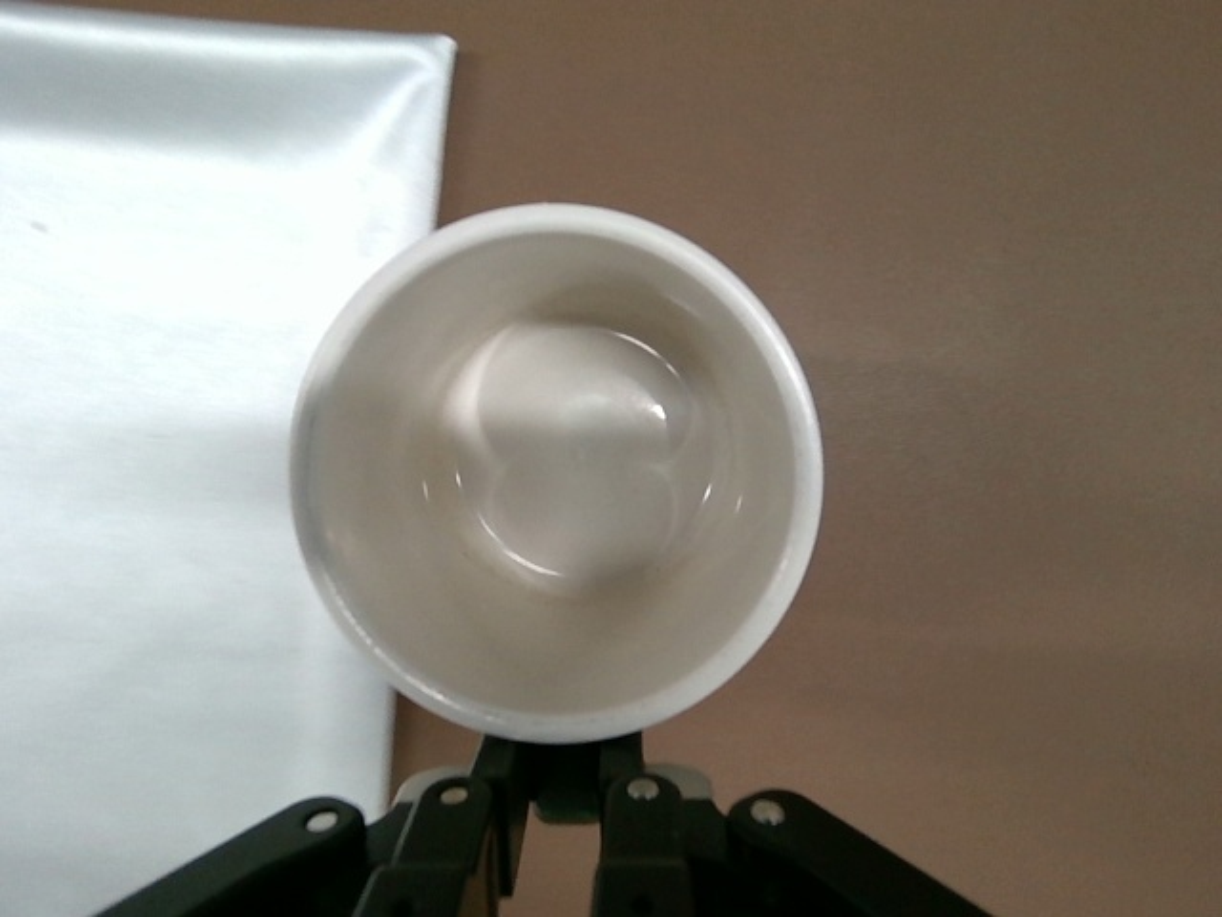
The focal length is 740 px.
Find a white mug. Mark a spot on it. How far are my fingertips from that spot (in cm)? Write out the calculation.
Where the fingertips would meet: pixel (566, 730), depth: about 16.4 cm
White mug: pixel (558, 457), depth: about 20.8 cm
Forward = object depth - fingertip depth = 20.8 - 16.4 = 4.4 cm
Right of the fingertips: about -0.5 cm
Down from the fingertips: about -6.1 cm
Straight-line distance = sqrt(forward^2 + right^2 + down^2) = sqrt(4.4^2 + (-0.5)^2 + (-6.1)^2) = 7.5 cm
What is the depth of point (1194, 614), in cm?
26.0
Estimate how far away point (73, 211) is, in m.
0.27
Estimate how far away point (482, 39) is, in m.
0.26
